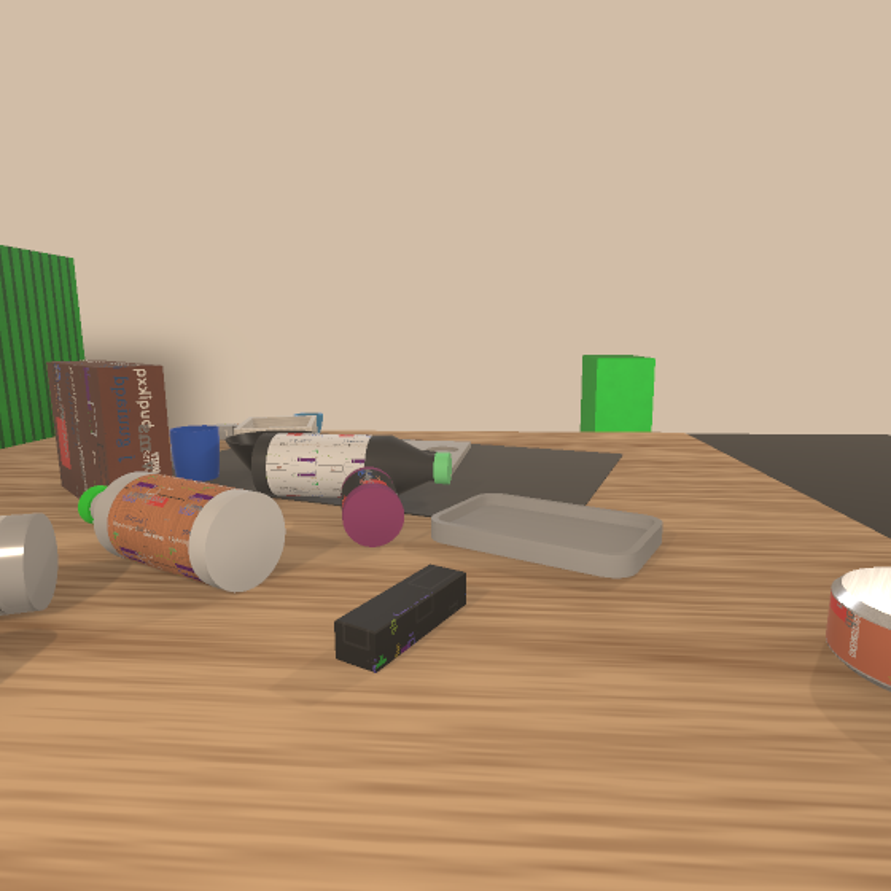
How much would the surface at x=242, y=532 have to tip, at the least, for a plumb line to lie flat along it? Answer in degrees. 0 deg
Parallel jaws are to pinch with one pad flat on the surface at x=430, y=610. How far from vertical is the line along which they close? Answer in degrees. 90 deg
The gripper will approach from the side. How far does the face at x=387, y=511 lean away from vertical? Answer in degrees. 0 deg
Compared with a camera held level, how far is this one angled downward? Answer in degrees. 10 deg
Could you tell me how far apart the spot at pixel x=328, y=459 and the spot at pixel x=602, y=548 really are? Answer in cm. 26.5 centimeters
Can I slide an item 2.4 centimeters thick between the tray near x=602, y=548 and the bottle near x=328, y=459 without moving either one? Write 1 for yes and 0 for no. 1
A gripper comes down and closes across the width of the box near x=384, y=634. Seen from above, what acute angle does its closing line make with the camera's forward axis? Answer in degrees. 59 deg
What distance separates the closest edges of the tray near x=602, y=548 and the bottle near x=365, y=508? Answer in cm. 2.3 centimeters
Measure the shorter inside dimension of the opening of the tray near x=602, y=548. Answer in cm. 9.2 centimeters
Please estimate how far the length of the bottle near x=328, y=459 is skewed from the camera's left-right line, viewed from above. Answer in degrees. 9 deg
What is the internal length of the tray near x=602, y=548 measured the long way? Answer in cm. 14.9 centimeters
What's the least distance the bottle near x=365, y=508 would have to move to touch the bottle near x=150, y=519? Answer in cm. 5.1 centimeters
